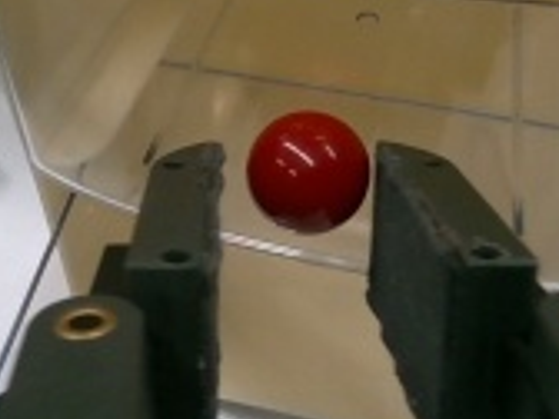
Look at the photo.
Q: If I'm looking through this camera, how far away is the spot at pixel 484,231?
A: Roughly 82 millimetres
Q: Find the depth of the spot at pixel 450,244.
A: Roughly 80 millimetres
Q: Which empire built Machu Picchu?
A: The Inca Empire built Machu Picchu.
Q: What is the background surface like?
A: It is a tan surface with thin dark lines, seen partly through something clear.
Q: I need the depth offset of the spot at pixel 48,267 relative to the small round red knob at 307,171, please.
A: Roughly 148 millimetres
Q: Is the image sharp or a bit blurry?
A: A bit blurry
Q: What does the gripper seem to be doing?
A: Lining up to grasp a red ball
